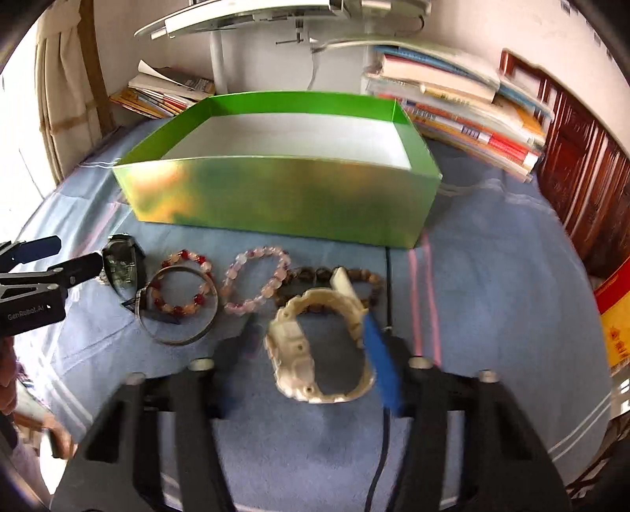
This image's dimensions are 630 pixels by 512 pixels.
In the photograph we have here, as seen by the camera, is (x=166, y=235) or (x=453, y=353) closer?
(x=453, y=353)

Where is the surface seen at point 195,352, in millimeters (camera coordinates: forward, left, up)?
(138, 76, -64)

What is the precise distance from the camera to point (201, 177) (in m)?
0.16

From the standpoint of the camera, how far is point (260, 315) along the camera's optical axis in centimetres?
15.7

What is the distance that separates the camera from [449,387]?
0.204ft

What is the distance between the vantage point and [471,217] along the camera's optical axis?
214mm

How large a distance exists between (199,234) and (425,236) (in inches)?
7.92

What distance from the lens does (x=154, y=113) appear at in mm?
434

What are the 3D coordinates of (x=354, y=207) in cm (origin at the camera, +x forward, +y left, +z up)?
(16.6, -3.0, 3.4)

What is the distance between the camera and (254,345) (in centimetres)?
14.3

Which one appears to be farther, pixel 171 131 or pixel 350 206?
pixel 171 131

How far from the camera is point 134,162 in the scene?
0.607ft

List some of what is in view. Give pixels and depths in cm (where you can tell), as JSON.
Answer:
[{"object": "cream watch", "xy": [315, 346]}, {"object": "green box", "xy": [275, 197], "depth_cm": 16.9}]

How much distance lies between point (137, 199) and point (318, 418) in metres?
0.24

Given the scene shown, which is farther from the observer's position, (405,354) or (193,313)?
(193,313)

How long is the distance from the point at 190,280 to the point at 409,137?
24.0 centimetres

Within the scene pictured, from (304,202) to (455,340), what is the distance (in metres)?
0.15

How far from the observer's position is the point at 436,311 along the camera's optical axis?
0.16m
